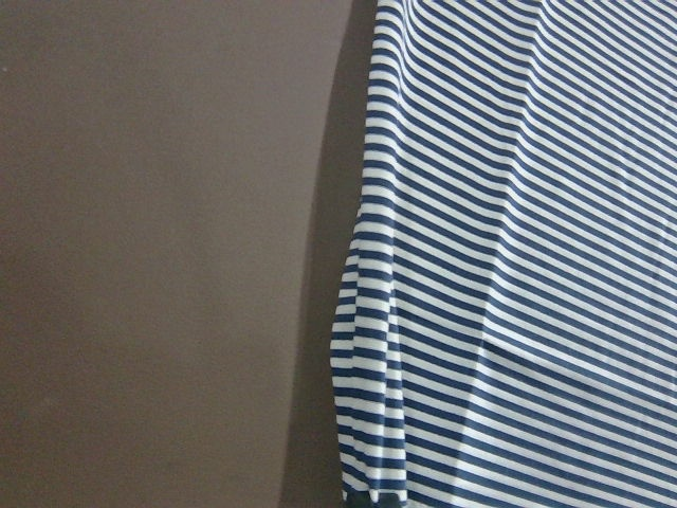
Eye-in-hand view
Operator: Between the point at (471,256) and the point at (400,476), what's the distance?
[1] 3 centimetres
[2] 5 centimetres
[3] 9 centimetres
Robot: 3
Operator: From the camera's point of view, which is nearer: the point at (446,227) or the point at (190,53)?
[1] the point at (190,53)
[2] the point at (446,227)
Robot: 1
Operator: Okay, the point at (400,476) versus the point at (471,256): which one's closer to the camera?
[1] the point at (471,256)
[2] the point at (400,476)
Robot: 2
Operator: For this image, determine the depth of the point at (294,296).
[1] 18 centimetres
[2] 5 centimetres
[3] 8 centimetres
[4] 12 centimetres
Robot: 1
